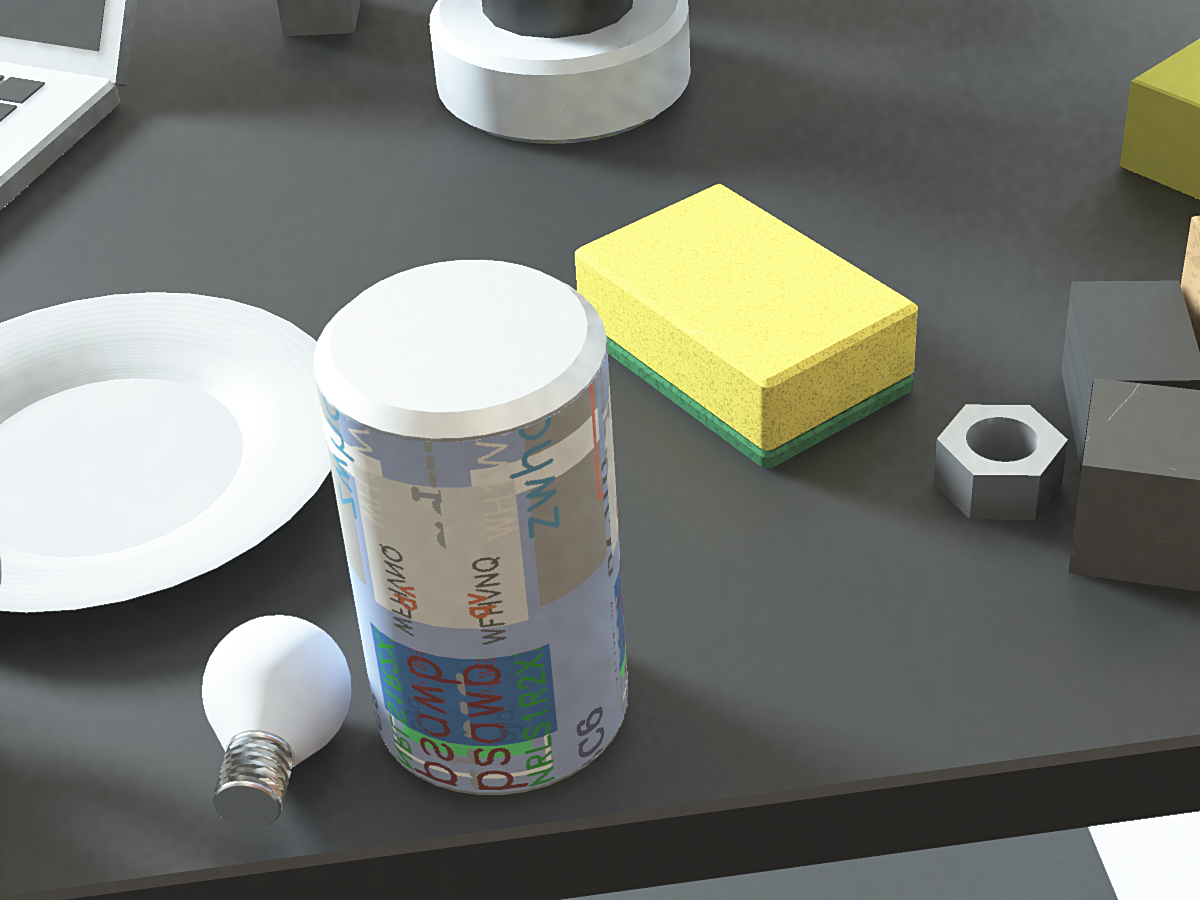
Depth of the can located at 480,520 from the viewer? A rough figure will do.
44 cm
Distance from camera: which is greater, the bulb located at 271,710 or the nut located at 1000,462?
The nut
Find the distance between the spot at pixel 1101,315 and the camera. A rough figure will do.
59 cm
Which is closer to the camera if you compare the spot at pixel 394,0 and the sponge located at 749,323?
The sponge located at 749,323
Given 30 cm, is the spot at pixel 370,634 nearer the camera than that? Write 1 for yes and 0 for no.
0
